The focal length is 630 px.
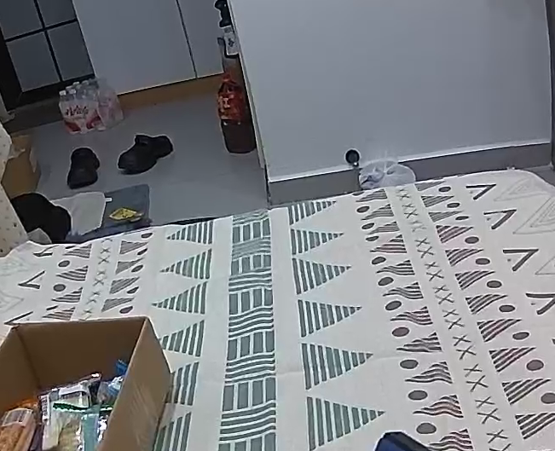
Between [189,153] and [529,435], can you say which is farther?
[189,153]

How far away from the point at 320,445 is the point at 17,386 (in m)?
0.313

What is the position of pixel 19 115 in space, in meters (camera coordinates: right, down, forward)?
(-1.442, -0.649, 3.368)

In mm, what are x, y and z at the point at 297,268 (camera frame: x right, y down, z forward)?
(26, 53, 805)

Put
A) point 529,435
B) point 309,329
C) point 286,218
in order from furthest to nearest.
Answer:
1. point 286,218
2. point 309,329
3. point 529,435

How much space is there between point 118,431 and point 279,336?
25.5 cm

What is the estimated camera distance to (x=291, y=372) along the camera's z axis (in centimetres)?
63.8

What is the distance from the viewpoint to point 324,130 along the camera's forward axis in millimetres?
1881

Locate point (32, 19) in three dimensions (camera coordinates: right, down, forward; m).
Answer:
(-1.342, -1.202, 3.293)

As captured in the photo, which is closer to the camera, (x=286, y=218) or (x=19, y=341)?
(x=19, y=341)

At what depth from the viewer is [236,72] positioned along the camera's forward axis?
7.422 ft

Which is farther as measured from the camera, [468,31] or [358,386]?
[468,31]

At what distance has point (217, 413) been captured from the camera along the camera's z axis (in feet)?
1.973

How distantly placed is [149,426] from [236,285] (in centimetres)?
28.2

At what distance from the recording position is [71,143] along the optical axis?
2751mm

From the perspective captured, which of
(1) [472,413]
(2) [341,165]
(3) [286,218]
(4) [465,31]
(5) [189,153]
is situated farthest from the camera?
(5) [189,153]

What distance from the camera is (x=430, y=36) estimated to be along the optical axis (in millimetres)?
1740

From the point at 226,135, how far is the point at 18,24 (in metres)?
1.799

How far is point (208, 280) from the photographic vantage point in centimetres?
81.9

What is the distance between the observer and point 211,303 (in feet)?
2.548

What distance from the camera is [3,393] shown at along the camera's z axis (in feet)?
1.882

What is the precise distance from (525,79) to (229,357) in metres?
1.505

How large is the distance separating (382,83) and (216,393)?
1.369 metres
